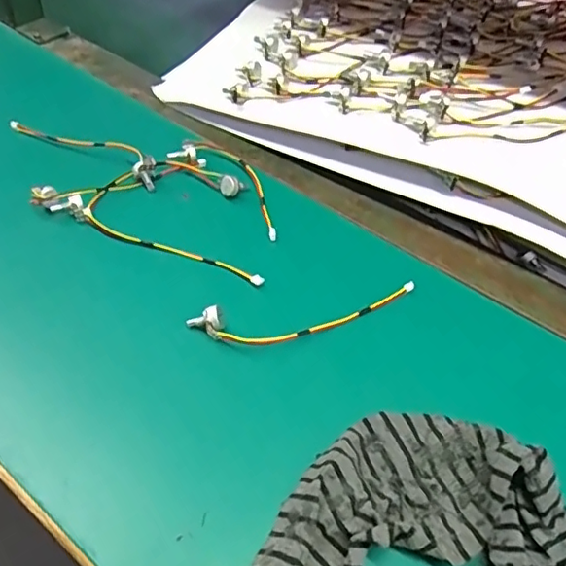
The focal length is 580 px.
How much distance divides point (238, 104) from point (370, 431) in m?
0.331

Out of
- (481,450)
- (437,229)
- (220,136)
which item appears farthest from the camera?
(220,136)

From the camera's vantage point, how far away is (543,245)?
0.429 metres

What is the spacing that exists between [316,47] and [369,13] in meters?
0.087

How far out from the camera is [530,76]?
0.510 meters

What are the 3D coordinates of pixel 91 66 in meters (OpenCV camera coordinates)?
(-0.211, -0.239, 0.643)

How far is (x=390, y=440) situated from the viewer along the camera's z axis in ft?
1.110

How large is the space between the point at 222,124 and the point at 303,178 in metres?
0.104

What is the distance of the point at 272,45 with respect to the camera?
56.9 centimetres

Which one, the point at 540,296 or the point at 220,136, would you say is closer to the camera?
the point at 540,296

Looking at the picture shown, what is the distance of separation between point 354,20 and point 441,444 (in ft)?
1.483

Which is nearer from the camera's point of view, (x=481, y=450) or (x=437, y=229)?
(x=481, y=450)

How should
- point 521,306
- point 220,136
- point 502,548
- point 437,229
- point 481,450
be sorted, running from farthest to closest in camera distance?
point 220,136 → point 437,229 → point 521,306 → point 481,450 → point 502,548

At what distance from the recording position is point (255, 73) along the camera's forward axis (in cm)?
54.2

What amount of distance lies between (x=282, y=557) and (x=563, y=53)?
19.68 inches

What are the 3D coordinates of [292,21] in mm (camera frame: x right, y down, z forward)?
(9, -263, 586)

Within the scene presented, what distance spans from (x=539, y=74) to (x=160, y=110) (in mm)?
353

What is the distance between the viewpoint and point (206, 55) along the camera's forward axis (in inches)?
25.40

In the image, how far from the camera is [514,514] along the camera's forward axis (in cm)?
30.5

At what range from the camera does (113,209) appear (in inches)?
18.70

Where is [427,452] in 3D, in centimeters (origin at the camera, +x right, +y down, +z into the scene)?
(8.2, 9.6, 33.0)

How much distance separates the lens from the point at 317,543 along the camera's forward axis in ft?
0.972

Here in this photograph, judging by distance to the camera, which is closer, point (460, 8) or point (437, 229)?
point (437, 229)
